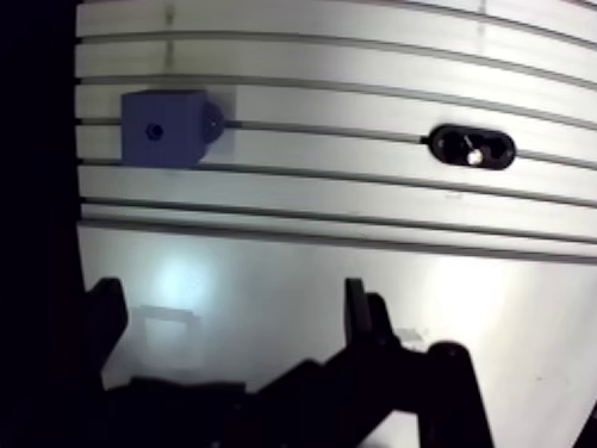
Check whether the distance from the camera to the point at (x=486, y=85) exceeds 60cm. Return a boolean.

False

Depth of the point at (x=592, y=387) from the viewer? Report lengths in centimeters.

58.7cm.

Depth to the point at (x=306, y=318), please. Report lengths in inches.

22.2in.

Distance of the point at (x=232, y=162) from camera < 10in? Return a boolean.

False

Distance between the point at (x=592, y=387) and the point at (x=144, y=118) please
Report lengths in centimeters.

74.2cm.

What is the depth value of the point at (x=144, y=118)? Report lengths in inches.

16.9in.

